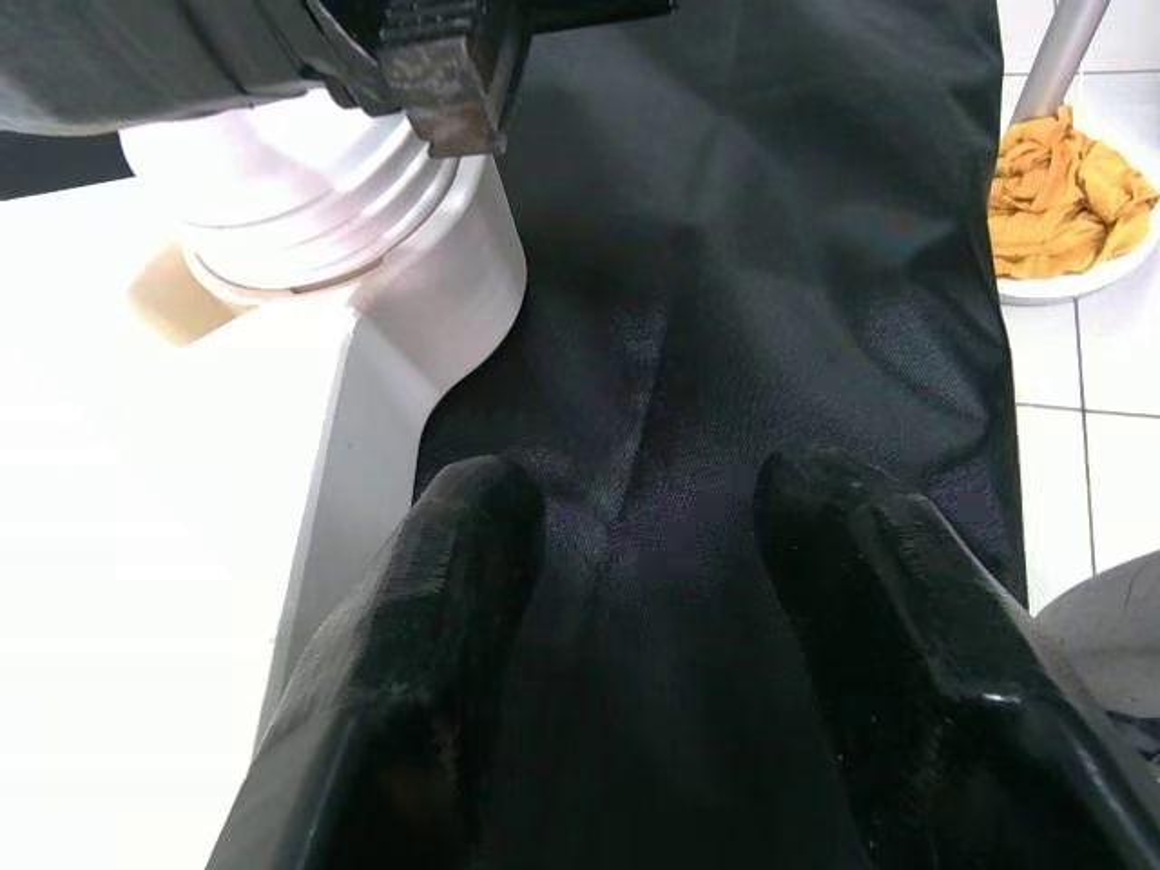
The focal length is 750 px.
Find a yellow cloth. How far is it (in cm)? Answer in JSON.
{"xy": [1070, 209], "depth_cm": 87.7}
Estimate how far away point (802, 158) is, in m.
0.169
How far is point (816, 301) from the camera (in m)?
0.147
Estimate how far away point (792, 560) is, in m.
0.092
